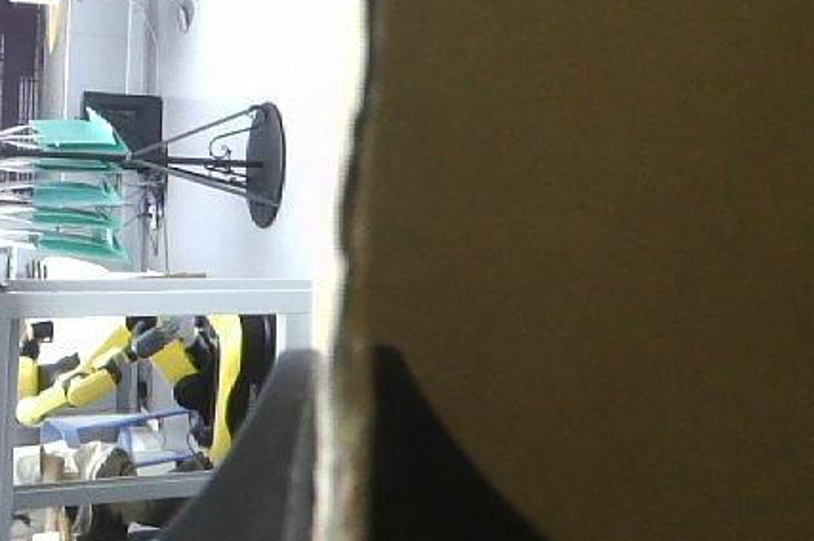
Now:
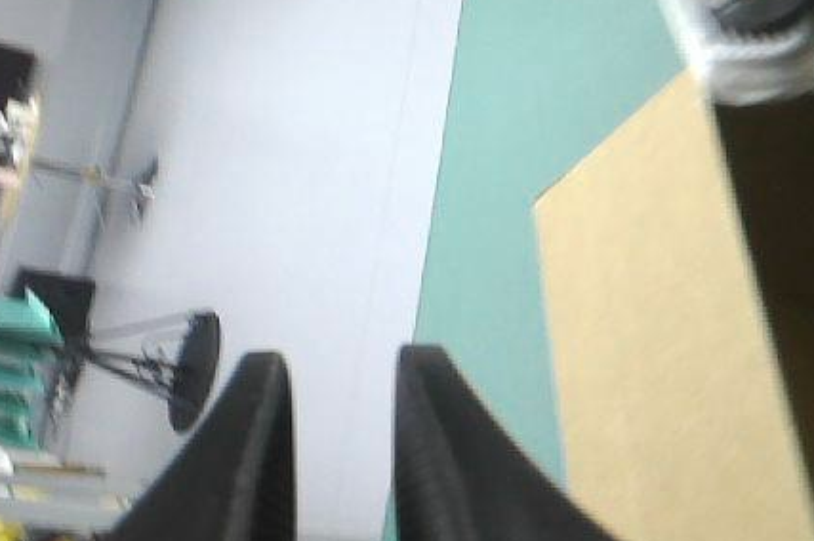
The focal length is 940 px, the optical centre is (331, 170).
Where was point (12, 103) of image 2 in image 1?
out of view
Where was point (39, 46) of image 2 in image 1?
out of view
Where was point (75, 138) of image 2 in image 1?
out of view
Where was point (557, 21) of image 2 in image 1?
out of view
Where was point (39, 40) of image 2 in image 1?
out of view
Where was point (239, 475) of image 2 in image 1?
on the gripper
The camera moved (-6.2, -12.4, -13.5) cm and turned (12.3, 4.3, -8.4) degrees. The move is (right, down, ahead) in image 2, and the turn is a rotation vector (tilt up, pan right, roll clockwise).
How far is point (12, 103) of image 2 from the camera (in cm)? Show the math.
Match in image 1: out of view, so can't triangulate
Estimated depth ≈ 635.5 cm
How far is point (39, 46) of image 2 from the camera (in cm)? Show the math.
Match in image 1: out of view, so can't triangulate
Estimated depth ≈ 647.2 cm
